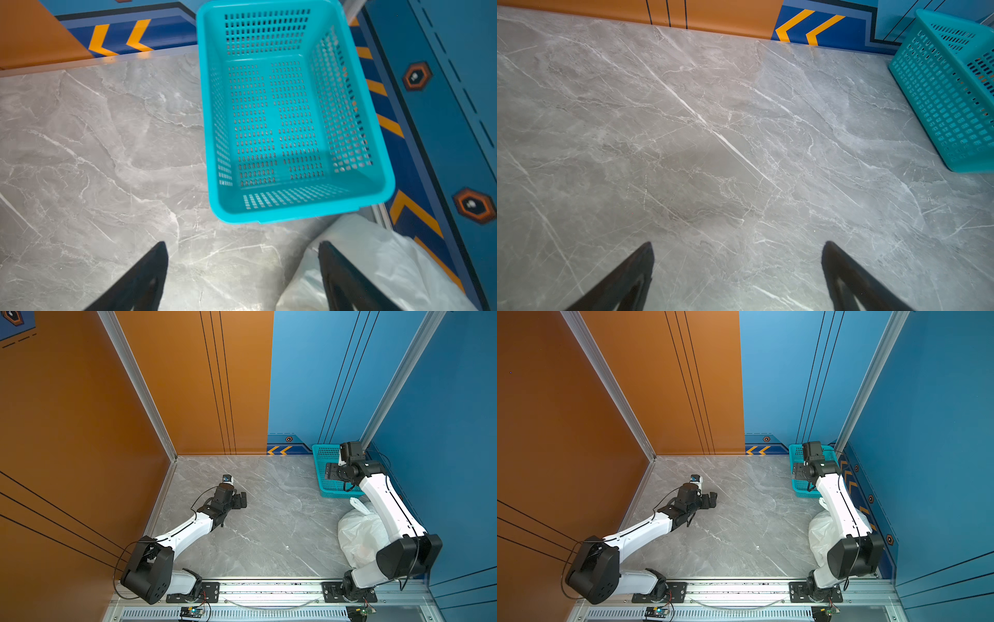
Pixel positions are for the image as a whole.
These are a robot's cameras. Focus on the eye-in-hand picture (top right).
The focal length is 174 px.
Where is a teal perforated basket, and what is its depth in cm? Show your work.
Position in the image: (940, 107)
Endpoints: (941, 13), (941, 157)
Apparent size = 157 - 13 = 144 px
Physical size ~ 30.0 cm
Distance from the camera = focal length * physical size / apparent size = 174 * 30.0 / 144 = 36.2 cm
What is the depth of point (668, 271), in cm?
18.9
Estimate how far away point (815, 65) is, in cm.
39.6
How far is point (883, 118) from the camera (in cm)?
36.4
